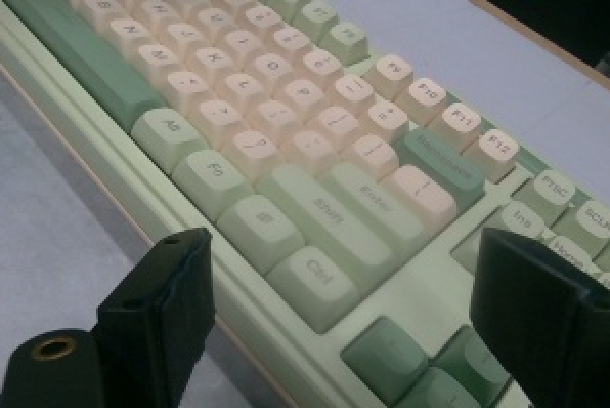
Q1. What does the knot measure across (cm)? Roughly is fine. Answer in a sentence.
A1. I'd need a view that shows the knot, and this one doesn't.

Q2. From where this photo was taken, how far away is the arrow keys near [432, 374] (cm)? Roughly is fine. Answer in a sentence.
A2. It's roughly 12 centimetres from the lens.

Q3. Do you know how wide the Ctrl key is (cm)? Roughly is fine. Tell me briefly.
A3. The Ctrl key: about 2 centimetres.

